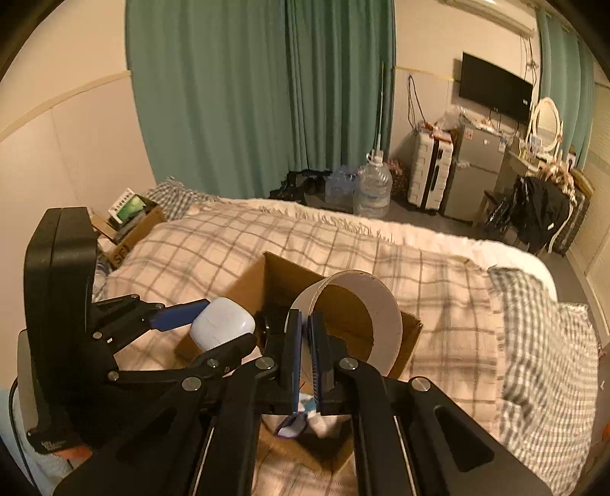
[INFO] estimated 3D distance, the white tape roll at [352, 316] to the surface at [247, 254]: 223 millimetres
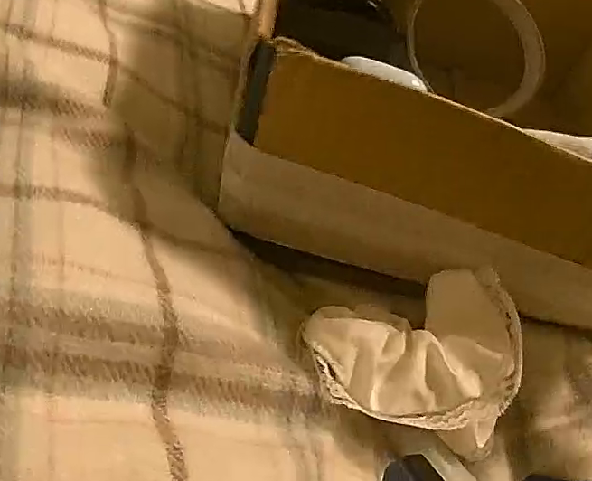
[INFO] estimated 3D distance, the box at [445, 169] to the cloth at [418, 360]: 64 millimetres
